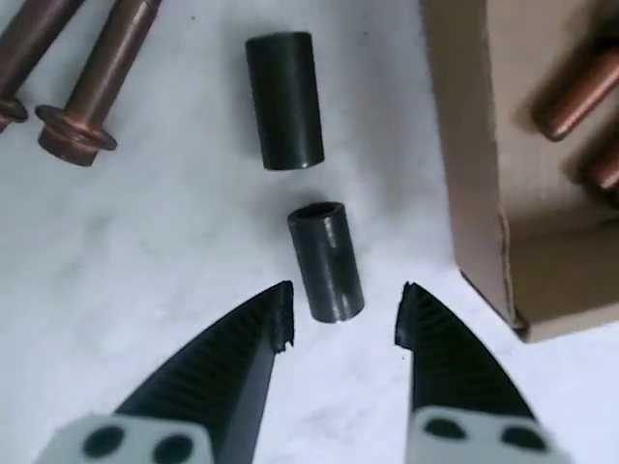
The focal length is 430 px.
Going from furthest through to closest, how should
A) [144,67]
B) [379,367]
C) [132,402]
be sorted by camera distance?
[379,367] > [144,67] > [132,402]

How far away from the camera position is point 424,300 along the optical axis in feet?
0.418

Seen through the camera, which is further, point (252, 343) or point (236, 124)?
point (236, 124)

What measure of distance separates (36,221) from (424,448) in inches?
5.58

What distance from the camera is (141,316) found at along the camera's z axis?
0.166 m

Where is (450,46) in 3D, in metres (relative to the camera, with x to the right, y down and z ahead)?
(0.041, -0.057, 0.135)

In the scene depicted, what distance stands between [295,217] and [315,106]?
0.039 meters

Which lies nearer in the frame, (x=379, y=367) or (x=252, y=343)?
(x=252, y=343)

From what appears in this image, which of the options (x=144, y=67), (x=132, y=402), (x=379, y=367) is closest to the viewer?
(x=132, y=402)

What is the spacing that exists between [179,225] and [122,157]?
0.030 metres

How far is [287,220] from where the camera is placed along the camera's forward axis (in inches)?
6.45

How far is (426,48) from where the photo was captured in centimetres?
15.0

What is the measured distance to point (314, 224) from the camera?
150mm

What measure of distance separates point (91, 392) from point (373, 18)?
0.575ft

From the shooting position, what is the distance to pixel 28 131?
14.0cm

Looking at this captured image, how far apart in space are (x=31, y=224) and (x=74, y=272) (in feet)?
0.070

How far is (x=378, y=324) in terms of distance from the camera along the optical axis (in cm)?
18.6

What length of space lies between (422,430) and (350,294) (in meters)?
0.087

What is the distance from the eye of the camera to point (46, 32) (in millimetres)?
124

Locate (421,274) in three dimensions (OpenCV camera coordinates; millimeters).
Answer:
(43, 17, 181)

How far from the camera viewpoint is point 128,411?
0.083m

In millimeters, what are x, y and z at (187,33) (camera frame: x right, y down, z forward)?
(-41, -62, 136)

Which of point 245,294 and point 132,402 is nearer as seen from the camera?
point 132,402
